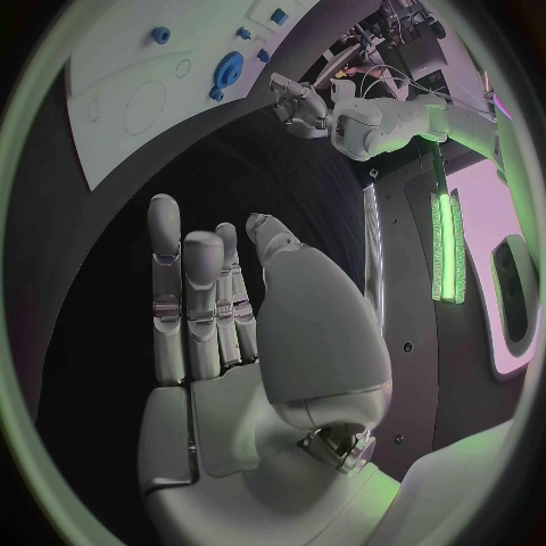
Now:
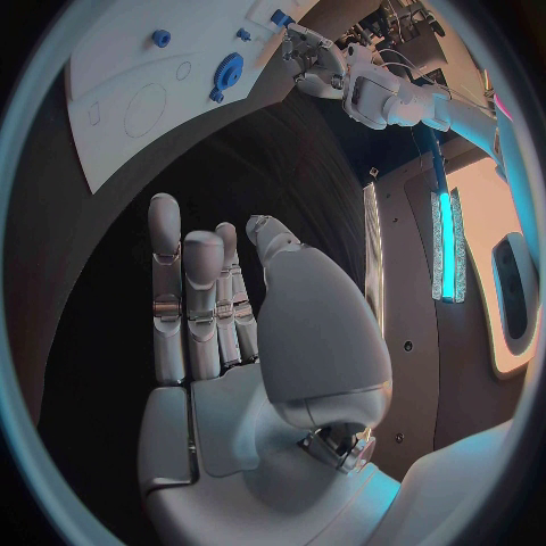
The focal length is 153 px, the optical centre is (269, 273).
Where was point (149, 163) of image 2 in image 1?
[148, 160]
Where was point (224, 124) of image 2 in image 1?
[224, 123]
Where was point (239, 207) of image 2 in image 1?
[239, 206]
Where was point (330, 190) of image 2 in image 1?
[330, 191]
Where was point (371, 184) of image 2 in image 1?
[371, 186]
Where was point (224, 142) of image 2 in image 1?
[224, 142]
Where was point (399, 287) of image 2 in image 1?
[399, 288]
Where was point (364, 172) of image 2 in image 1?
[364, 173]
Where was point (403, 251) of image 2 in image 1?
[402, 253]
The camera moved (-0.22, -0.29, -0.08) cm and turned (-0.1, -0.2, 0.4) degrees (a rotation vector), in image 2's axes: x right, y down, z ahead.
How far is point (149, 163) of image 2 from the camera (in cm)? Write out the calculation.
In image 1: (148, 160)
Lens distortion: too large to triangulate
Estimated depth ≈ 18.7 cm
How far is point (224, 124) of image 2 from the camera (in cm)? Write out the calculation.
In image 1: (224, 123)
Lens distortion: too large to triangulate
Estimated depth ≈ 34.6 cm
